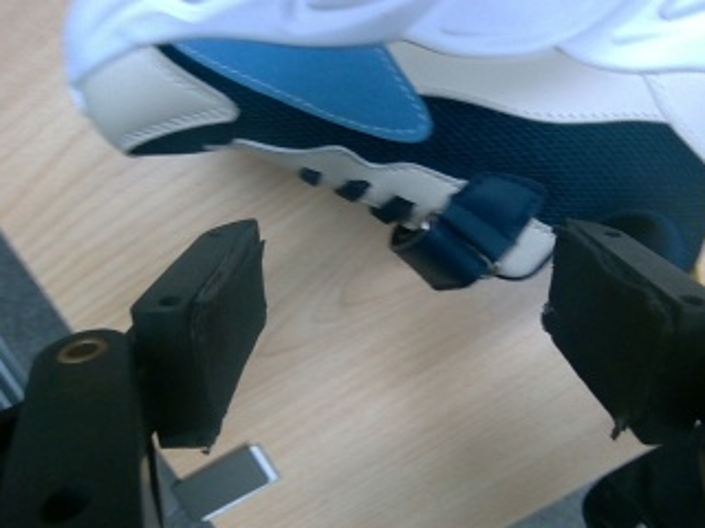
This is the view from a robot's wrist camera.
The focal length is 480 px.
In this image, the depth of the shoe at (x=527, y=141) is roughly one hundred fourteen millimetres.
When the spot at pixel (x=419, y=471) and the spot at pixel (x=208, y=331) are compared by camera distance, the farther is the spot at pixel (x=419, y=471).
Between the spot at pixel (x=362, y=108) and the spot at pixel (x=78, y=194), the one that comes first in depth is the spot at pixel (x=362, y=108).
The shoe at (x=527, y=141) and the spot at pixel (x=419, y=471) are one hundred sixty-four millimetres apart.
The spot at pixel (x=294, y=331) sits two hundred seventeen millimetres from the camera.
The 3D distance between the spot at pixel (x=78, y=194) and the spot at pixel (x=362, y=108) comes to one hundred sixty-eight millimetres.
